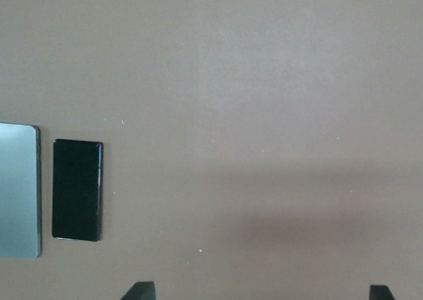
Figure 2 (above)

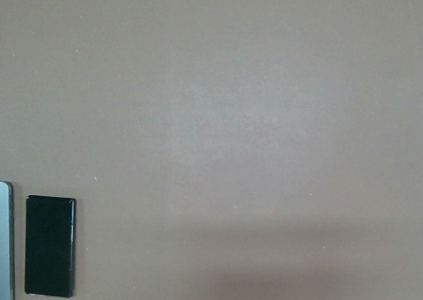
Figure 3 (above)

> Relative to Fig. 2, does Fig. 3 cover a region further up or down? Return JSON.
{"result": "up"}
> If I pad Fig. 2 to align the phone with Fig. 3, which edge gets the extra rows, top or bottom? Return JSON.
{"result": "top"}
